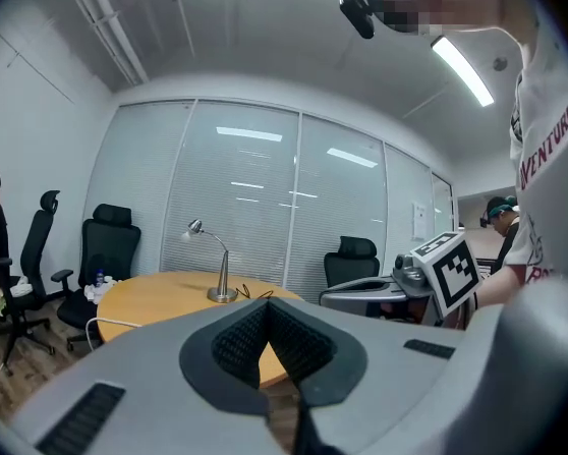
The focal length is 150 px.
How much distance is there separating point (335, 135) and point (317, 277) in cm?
148.6

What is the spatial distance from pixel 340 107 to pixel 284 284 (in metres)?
2.130

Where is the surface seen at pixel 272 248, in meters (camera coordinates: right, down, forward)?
(-0.099, 0.183, 1.297)

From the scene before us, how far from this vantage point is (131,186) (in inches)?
40.14

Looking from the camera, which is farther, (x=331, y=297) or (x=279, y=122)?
(x=279, y=122)

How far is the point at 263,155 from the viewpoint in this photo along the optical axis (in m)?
1.312

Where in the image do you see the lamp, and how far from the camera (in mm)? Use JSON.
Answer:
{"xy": [224, 279], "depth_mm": 712}

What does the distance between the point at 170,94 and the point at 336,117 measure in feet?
6.417

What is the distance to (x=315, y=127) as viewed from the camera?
4.770 feet

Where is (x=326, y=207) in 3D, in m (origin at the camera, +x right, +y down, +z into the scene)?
(0.400, -0.190, 1.427)

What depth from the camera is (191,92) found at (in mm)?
1163

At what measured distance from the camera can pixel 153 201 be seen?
3.537 ft

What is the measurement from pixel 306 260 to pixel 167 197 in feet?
4.457

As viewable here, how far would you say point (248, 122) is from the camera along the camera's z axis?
1295mm

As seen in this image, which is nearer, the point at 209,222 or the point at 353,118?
the point at 209,222

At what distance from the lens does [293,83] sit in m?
1.443

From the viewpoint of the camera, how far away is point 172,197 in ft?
3.663

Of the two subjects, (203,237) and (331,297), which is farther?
(203,237)
